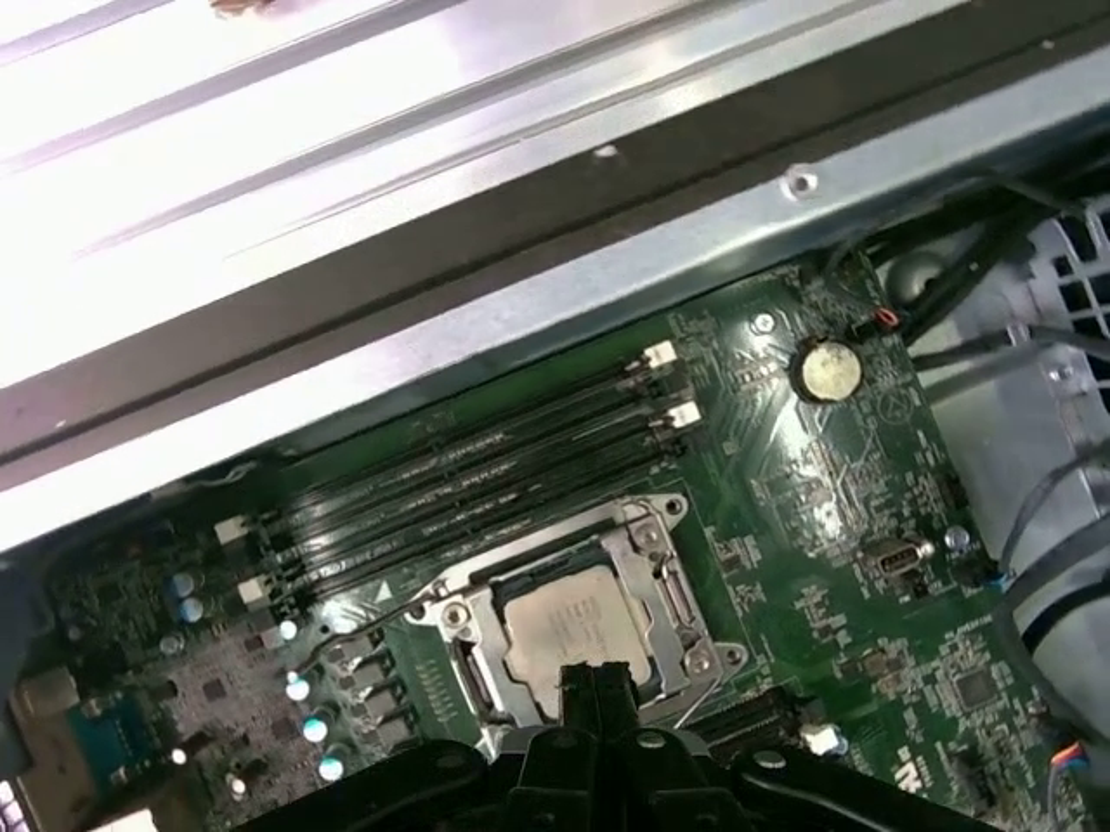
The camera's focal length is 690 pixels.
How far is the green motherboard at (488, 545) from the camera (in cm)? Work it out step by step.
Actual size ≈ 30.3 cm
Edges: (99, 545), (980, 545)
Apparent size = 980 − 99 = 881 px
Depth = focal length × actual size ÷ apparent size = 690 × 30.3 ÷ 881 = 23.7 cm
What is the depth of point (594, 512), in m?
0.23
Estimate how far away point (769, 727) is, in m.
0.23
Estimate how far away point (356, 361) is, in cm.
8.4
